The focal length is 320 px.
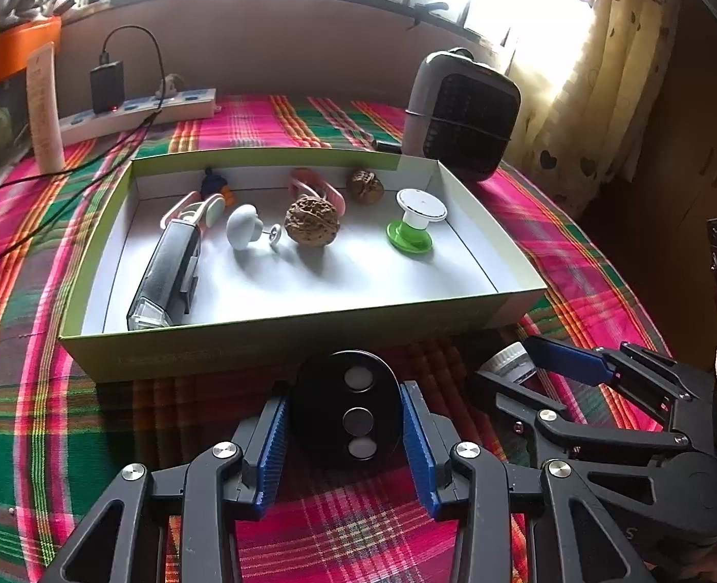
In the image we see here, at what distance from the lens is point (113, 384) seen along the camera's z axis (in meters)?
0.102

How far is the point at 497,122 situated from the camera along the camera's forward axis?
0.267 meters

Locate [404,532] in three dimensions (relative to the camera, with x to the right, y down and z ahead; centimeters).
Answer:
(1.9, 9.2, 9.5)

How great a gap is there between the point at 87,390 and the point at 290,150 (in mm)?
190

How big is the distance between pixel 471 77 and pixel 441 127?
0.201 ft

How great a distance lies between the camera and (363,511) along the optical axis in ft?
0.324

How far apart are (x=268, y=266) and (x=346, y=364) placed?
84 mm

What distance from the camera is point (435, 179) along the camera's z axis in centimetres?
25.2

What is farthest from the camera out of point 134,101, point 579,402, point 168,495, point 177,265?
point 134,101

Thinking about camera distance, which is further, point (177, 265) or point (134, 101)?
point (134, 101)

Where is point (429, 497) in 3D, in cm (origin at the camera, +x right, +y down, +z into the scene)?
(1.9, 5.2, 6.7)

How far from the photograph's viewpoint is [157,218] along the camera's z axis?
0.569 feet

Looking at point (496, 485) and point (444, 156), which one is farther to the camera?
point (444, 156)

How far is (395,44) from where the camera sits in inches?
18.52

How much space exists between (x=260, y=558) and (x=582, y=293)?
0.309 m

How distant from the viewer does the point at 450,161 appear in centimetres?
29.4

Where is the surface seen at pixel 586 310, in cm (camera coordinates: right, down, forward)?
(20.2, 1.3, 22.6)

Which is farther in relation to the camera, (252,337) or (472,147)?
(472,147)

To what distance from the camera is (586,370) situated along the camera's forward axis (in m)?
0.135

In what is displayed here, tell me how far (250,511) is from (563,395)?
18.3cm

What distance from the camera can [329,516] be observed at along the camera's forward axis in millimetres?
95

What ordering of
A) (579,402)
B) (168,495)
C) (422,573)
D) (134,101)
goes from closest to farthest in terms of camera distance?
(168,495)
(422,573)
(579,402)
(134,101)

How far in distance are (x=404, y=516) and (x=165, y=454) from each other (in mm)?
97
